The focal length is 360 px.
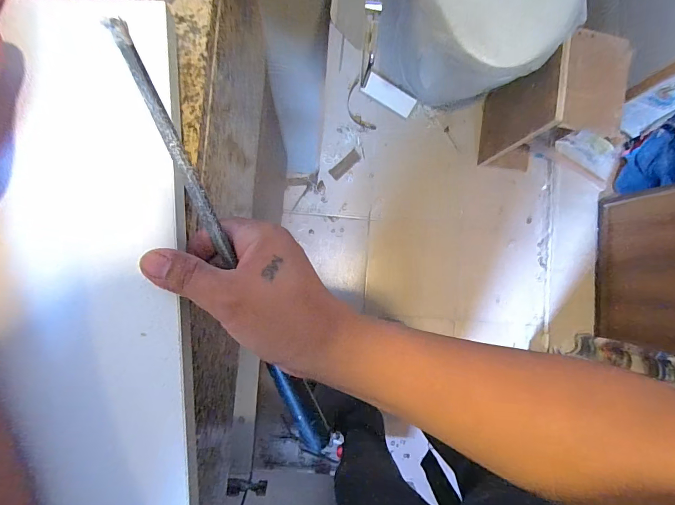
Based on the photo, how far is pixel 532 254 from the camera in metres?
1.221

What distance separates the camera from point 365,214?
3.870 ft

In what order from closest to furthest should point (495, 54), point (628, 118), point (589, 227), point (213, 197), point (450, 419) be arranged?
point (450, 419), point (213, 197), point (495, 54), point (628, 118), point (589, 227)

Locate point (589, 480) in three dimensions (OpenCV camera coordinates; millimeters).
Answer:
(140, 126, 198)

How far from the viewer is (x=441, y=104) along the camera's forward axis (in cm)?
119.9

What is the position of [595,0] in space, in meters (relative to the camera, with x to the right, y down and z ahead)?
(0.763, -0.745, 1.056)

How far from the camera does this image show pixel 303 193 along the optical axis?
1153mm

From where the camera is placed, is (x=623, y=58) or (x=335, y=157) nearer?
(x=623, y=58)

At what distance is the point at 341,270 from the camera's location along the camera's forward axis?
1151 millimetres

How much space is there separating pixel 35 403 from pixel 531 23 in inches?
38.94

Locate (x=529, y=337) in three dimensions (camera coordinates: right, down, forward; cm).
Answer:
(63.6, 28.0, 118.5)

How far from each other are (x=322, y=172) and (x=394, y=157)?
0.806 ft

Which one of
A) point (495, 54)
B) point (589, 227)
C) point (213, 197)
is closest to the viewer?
point (213, 197)

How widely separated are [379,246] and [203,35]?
958mm

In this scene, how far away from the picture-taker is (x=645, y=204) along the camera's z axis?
1.018 m

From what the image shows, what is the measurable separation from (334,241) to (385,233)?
17.8cm

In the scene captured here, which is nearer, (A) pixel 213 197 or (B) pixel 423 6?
(A) pixel 213 197

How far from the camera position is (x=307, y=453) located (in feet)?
3.723

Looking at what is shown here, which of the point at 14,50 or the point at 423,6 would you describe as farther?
the point at 423,6

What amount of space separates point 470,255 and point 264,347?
45.43 inches

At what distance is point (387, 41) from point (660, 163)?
3.366ft

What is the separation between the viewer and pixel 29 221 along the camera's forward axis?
221 millimetres

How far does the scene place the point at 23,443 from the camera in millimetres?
203
